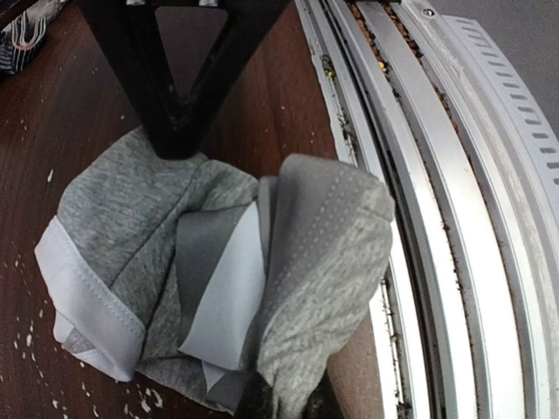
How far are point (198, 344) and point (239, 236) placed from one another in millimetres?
40

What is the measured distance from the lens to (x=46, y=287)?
12.4cm

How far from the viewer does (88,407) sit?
0.101m

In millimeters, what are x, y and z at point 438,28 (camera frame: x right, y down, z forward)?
(118, -149, 177)

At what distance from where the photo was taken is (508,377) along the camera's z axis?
96mm

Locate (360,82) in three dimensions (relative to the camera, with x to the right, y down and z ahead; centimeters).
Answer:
(4.9, -9.2, 18.0)

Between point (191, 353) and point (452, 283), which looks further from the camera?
point (452, 283)

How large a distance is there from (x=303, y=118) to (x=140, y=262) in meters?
0.108

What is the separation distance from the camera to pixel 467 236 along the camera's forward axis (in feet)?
0.404

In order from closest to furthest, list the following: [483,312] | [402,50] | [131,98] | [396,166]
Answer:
1. [131,98]
2. [483,312]
3. [396,166]
4. [402,50]

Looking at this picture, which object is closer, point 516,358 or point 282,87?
point 516,358

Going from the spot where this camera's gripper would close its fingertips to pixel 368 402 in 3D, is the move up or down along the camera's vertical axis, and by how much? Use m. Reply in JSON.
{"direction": "down", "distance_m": 0.023}

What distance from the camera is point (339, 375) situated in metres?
0.106

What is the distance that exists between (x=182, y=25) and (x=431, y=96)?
0.648 ft

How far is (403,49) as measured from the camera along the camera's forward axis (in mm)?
171

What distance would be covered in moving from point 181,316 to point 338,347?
0.192ft

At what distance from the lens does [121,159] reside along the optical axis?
3.78 inches

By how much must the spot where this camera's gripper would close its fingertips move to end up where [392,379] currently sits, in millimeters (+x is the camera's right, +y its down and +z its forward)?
(46, 20, 19)

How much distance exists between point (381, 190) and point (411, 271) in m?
0.076

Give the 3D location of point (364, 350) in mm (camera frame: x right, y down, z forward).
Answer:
(31, 54, 109)

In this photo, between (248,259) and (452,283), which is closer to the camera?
(248,259)

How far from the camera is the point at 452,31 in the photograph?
177mm

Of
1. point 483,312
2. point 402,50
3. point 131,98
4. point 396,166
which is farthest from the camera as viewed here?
point 402,50

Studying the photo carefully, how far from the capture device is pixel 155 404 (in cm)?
10.3

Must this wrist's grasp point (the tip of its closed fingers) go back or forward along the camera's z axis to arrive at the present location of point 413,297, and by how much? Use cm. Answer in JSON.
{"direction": "forward", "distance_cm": 3.4}

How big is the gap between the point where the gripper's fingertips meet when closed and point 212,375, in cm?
2.9

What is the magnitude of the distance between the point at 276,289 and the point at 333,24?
0.229 metres
